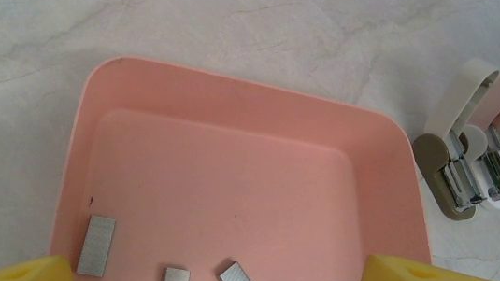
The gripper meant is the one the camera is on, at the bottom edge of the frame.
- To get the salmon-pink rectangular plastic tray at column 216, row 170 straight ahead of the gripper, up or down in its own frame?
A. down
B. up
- A. down
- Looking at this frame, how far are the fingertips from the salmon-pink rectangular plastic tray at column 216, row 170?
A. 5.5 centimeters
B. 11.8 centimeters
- B. 11.8 centimeters
